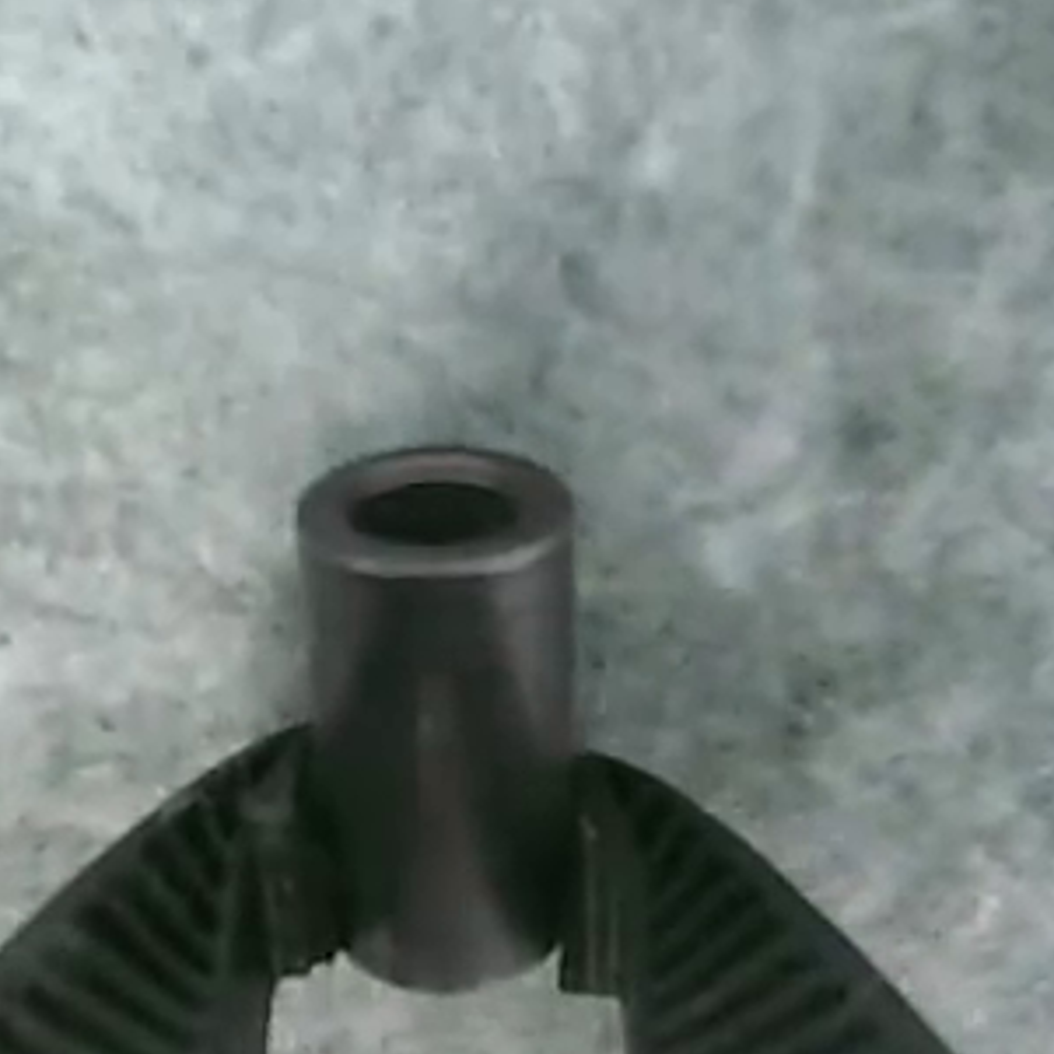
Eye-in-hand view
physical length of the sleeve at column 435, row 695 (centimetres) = 4
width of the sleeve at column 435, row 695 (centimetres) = 2
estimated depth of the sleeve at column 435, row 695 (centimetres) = 10
